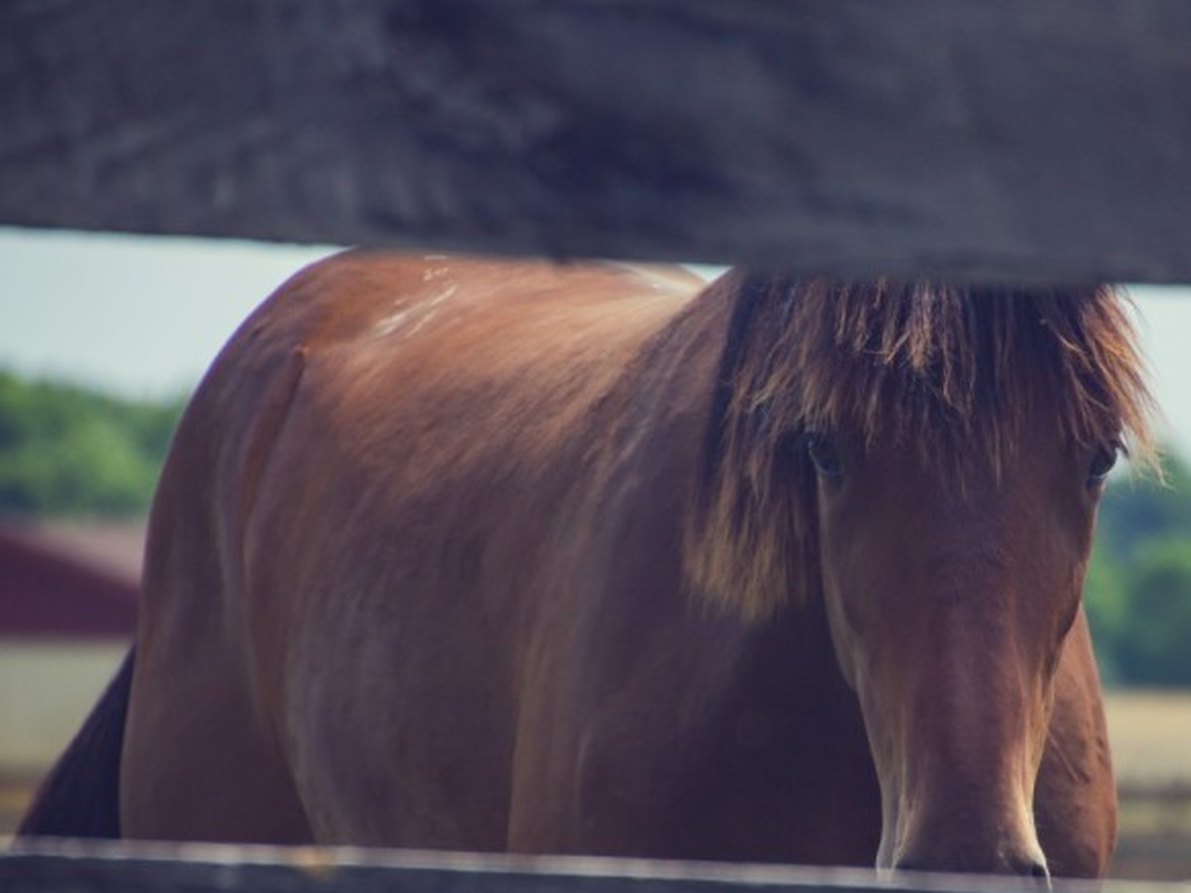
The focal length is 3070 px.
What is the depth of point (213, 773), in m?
4.274
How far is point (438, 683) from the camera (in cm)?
374.5
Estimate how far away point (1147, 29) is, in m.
1.968
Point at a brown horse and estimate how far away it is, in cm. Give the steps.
Location: (628, 573)
Endpoints: (146, 597), (1085, 548)
Apparent size = √((1085 − 146)² + (597 − 548)²) = 940 px
True size ≈ 105.0 cm
Distance = focal length × true size / apparent size = 3070 × 105.0 / 940 = 342.9 cm
